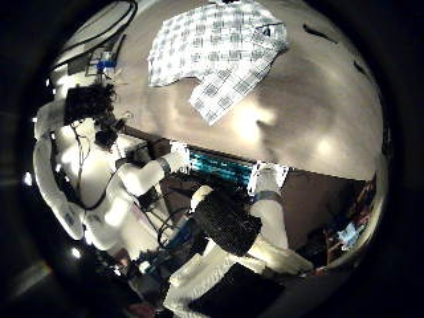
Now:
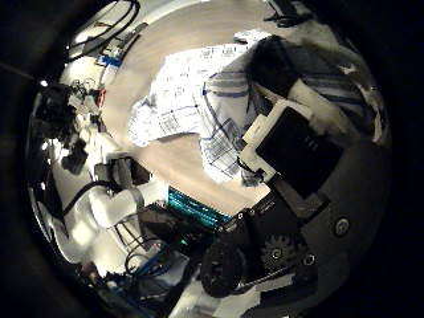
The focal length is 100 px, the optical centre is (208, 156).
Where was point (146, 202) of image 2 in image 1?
[171, 169]
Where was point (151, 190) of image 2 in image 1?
[174, 158]
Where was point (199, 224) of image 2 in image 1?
[220, 180]
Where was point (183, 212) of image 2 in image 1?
[205, 172]
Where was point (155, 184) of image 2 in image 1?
[177, 153]
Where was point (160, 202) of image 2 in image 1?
[184, 169]
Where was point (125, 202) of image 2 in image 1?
[153, 169]
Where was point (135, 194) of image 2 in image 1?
[161, 162]
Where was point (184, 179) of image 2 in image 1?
[201, 135]
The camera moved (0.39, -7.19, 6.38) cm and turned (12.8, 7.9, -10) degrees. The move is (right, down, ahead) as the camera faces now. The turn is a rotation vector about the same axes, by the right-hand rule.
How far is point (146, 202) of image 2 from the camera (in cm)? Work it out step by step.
Match in image 1: (171, 169)
Lens distortion: too large to triangulate
Depth by eye: about 34.8 cm
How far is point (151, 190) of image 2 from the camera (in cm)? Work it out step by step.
Match in image 1: (174, 158)
Lens distortion: too large to triangulate
Depth by eye: about 38.5 cm
